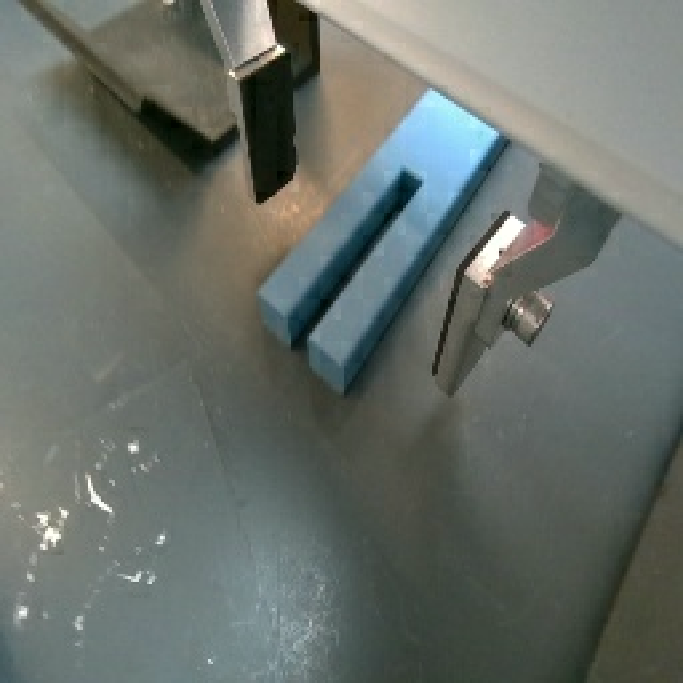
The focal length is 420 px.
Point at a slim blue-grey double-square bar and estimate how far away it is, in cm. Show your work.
Position in the image: (337, 273)
Opposite edges: (331, 205), (425, 266)
Apparent size = √((425 - 331)² + (266 - 205)²) = 112 px
True size ≈ 4.2 cm
Depth = focal length × true size / apparent size = 420 × 4.2 / 112 = 15.8 cm
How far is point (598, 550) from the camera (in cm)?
12.6
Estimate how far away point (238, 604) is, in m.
0.12
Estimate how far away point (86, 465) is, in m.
0.14
